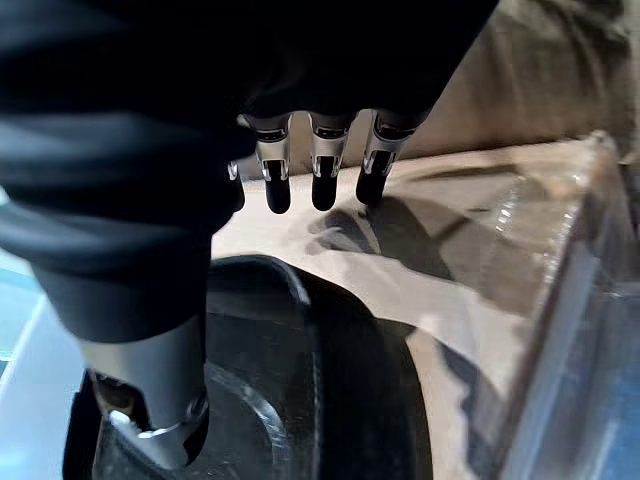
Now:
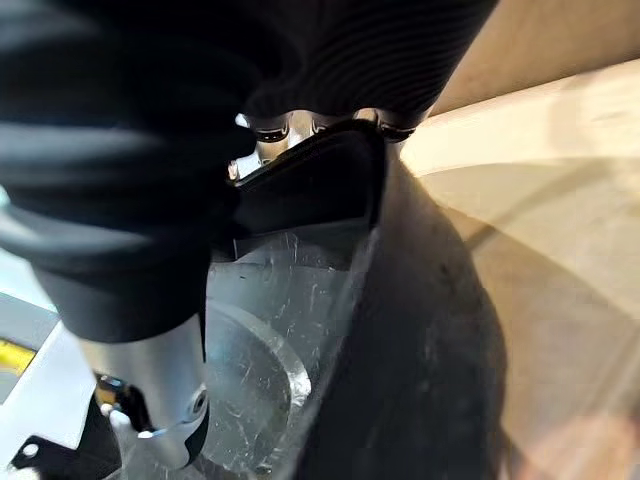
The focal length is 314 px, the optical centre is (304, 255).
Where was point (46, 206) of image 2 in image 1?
on the gripper
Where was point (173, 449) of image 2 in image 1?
on the gripper
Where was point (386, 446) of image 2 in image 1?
out of view
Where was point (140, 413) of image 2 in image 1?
on the gripper
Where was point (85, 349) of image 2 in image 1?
on the gripper
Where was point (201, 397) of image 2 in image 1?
on the gripper
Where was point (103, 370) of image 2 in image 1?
on the gripper
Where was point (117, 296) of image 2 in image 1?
on the gripper
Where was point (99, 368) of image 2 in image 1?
on the gripper
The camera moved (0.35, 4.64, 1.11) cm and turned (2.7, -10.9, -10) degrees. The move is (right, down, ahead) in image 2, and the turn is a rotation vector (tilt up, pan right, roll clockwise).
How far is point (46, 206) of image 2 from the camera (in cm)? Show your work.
Same point in image 1: it moves with the camera, so can't triangulate
Depth by eye ≈ 5.1 cm
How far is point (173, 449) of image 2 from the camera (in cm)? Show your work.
Same point in image 1: it moves with the camera, so can't triangulate
Depth by eye ≈ 9.3 cm
